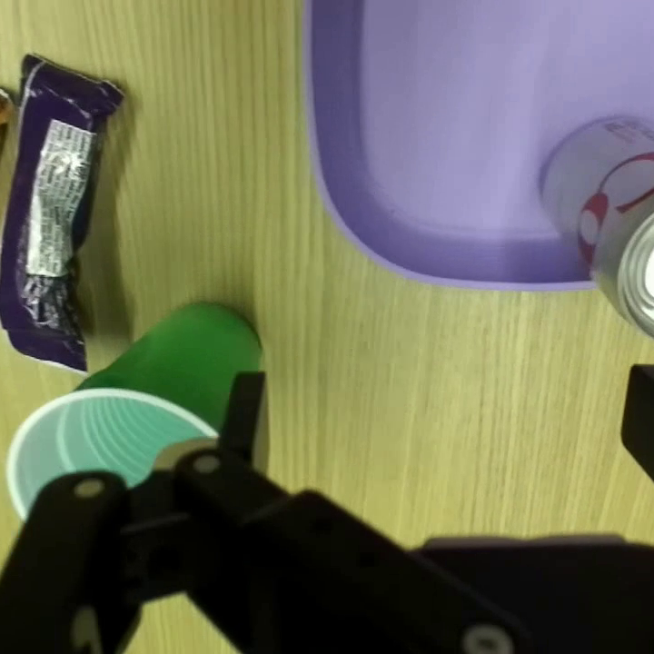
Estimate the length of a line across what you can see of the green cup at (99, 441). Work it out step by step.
Physical span ≈ 13.1 cm
Edges: (13, 503), (254, 332)
Apparent span = √((254 - 13)² + (503 - 332)²) = 296 px
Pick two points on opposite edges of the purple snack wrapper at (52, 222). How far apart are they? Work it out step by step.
Physical span ≈ 13.5 cm
Edges: (35, 358), (73, 71)
Apparent span = √((73 - 35)² + (358 - 71)²) = 290 px
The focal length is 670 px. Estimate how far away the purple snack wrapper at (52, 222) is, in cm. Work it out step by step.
Depth = focal length · physical span / apparent span = 670 · 13.5 / 290 = 31.2 cm
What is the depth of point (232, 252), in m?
0.328
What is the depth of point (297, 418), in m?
0.363
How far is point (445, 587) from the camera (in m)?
0.077
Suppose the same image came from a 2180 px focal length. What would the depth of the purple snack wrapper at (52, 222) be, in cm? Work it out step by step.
Depth = focal length · physical span / apparent span = 2180 · 13.5 / 290 = 101.5 cm
